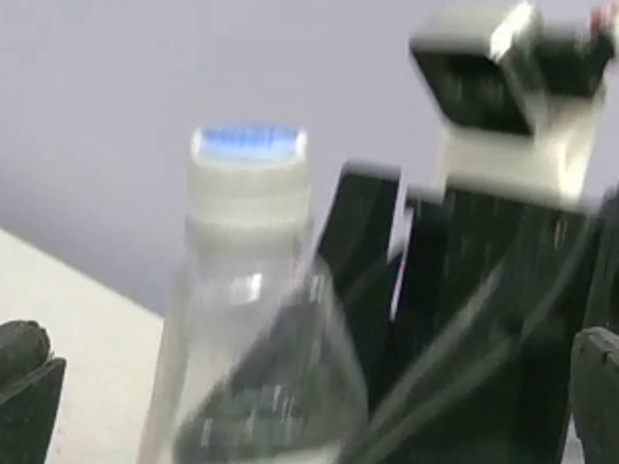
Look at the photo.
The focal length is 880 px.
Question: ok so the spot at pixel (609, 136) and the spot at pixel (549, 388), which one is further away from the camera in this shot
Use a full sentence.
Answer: Between the spot at pixel (609, 136) and the spot at pixel (549, 388), the greater distance from the camera belongs to the spot at pixel (609, 136).

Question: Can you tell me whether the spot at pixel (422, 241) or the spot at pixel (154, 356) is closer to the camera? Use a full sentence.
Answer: Depth-wise, of the spot at pixel (422, 241) and the spot at pixel (154, 356), the nearer is the spot at pixel (422, 241).

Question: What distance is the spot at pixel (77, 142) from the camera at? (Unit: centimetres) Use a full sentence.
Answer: The z-distance from the camera to the spot at pixel (77, 142) is 92.9 centimeters.

